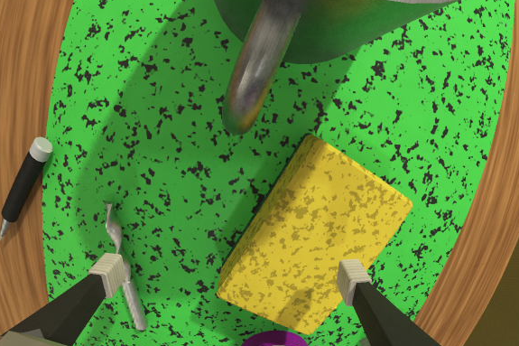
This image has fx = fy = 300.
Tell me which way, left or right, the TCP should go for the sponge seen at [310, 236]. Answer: right
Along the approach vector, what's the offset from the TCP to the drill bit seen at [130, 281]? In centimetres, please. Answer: about 4.4 centimetres
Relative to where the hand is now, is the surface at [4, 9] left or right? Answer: left
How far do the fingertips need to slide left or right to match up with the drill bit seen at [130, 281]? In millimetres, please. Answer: left by 67 millimetres
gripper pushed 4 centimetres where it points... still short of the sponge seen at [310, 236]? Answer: no
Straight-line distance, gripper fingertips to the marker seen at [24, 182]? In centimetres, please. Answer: about 13.9 centimetres
